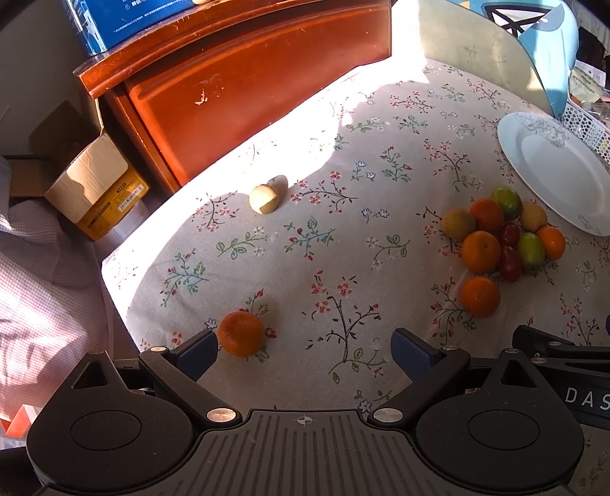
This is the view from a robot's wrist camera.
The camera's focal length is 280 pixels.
- Give me the difference in range between the surface at <452, 227> and the surface at <137, 375>, the first being farther. Use centimetres. Round it. Format: JSON
- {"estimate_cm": 12}
- What is the distance between the camera and the surface at <302, 198>, in centimetres? Round it. Format: JSON
- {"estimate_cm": 26}
- Is the surface at <280, 338> or is the surface at <495, 364> the farther one from the camera? Format: JSON
- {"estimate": "surface at <280, 338>"}
